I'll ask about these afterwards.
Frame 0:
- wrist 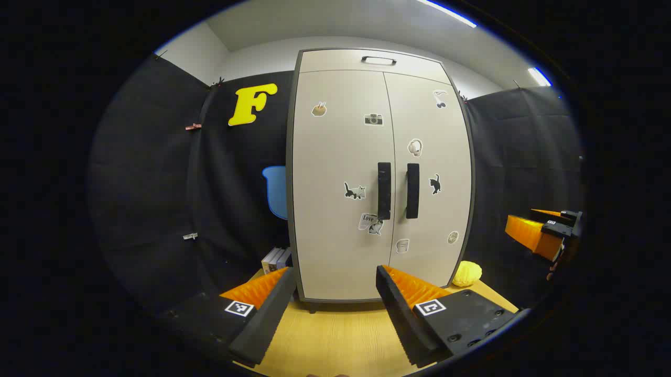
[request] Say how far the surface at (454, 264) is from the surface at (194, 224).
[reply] Roughly 123 centimetres.
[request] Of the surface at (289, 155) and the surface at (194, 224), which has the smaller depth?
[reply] The surface at (289, 155).
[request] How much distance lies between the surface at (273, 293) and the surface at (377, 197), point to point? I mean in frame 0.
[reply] Roughly 35 centimetres.
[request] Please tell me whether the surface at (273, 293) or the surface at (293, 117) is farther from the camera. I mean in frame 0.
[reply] The surface at (293, 117).
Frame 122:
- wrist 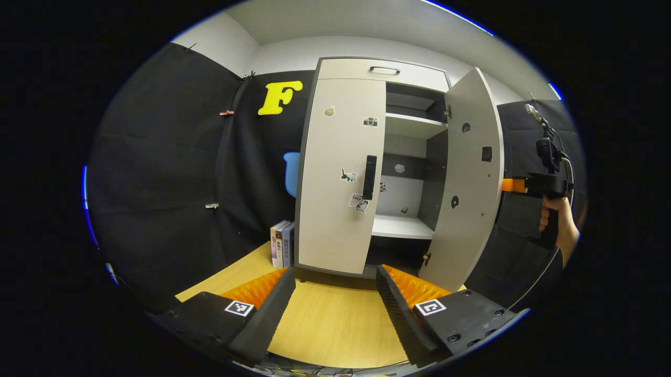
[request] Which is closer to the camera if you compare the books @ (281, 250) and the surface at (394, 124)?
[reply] The surface at (394, 124).
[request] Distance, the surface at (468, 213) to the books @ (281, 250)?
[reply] Roughly 76 centimetres.
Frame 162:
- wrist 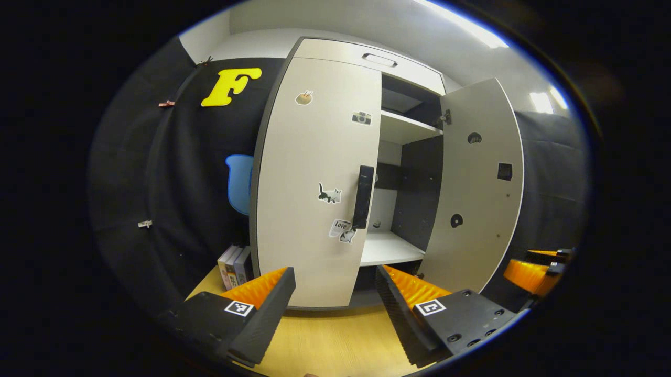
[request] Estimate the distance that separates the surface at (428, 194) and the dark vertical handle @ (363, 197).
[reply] Roughly 31 centimetres.
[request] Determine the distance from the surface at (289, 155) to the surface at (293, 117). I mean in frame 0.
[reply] Roughly 12 centimetres.
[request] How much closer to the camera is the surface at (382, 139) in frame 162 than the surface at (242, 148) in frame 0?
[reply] 11 centimetres.
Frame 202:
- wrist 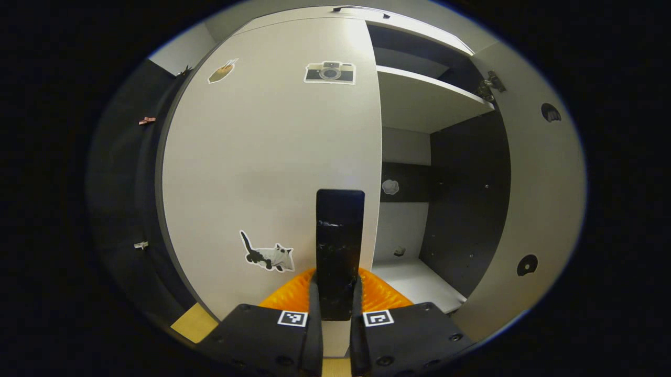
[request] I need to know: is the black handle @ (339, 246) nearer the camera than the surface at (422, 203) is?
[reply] Yep.
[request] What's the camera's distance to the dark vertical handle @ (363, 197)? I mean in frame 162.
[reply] Roughly 34 centimetres.
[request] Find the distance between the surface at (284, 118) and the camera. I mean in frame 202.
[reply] Roughly 13 centimetres.
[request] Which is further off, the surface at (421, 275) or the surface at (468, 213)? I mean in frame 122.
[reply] The surface at (421, 275).
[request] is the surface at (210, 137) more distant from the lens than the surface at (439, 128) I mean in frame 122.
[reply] Yep.
